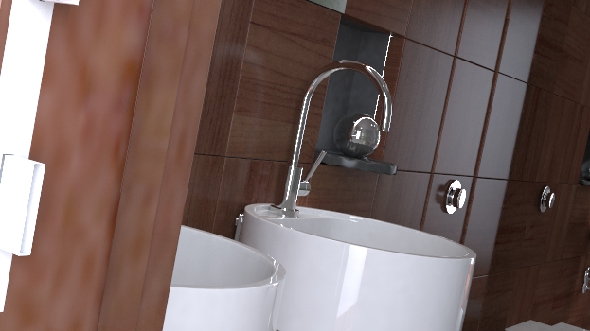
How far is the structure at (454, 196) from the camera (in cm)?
237.6
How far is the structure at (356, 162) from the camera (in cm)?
188.3
